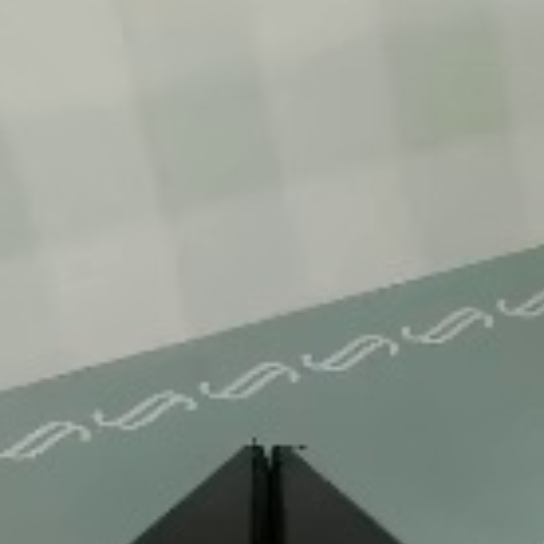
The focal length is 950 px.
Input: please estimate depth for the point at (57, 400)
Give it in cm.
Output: Roughly 29.9 centimeters.
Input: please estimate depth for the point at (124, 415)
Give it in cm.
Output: Roughly 30.4 centimeters.
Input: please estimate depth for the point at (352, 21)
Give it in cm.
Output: Roughly 29.8 centimeters.
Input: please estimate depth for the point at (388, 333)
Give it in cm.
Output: Roughly 31.9 centimeters.
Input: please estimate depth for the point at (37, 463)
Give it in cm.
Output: Roughly 30.1 centimeters.
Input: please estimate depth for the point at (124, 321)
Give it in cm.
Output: Roughly 30.0 centimeters.
